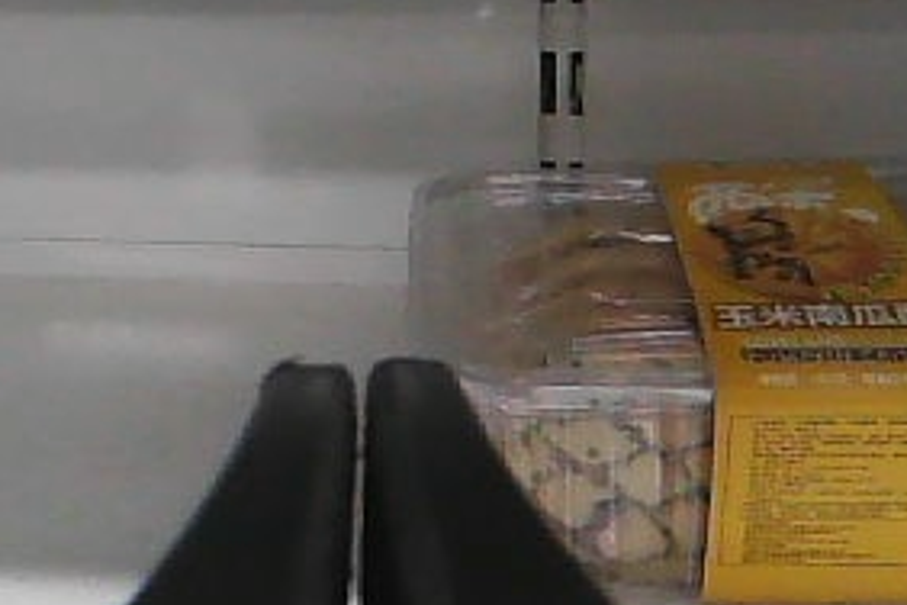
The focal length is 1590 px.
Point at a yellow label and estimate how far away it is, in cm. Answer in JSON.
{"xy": [841, 349], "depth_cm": 44.7}
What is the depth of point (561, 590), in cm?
8.5
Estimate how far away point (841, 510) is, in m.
0.454
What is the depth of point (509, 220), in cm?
55.1
